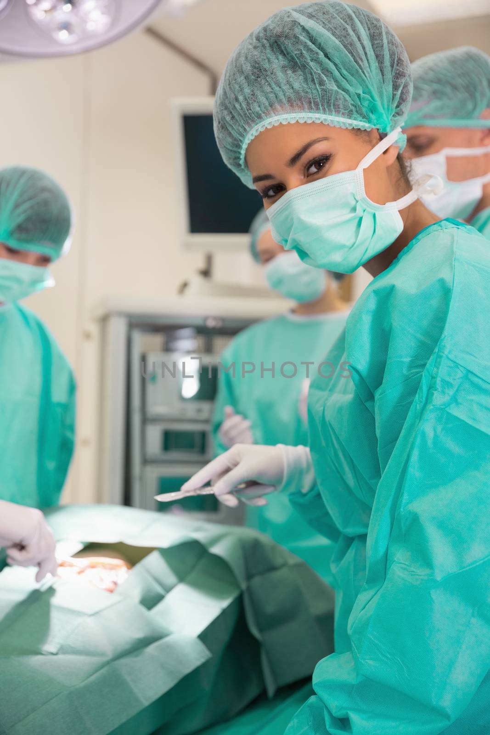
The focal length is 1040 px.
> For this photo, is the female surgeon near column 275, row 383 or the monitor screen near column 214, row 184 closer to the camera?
The female surgeon is nearer.
